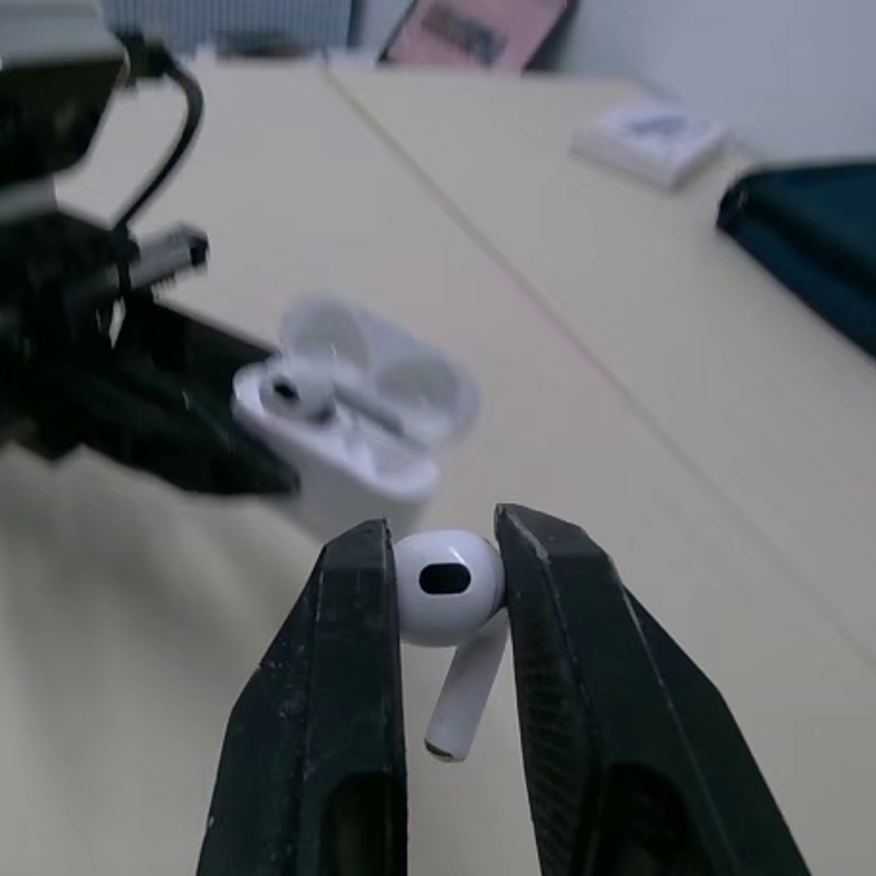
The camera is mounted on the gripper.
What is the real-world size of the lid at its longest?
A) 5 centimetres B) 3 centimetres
A
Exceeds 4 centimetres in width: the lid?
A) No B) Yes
A
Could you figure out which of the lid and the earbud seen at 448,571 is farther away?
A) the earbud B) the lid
B
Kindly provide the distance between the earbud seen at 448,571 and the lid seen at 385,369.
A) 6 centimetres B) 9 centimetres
B
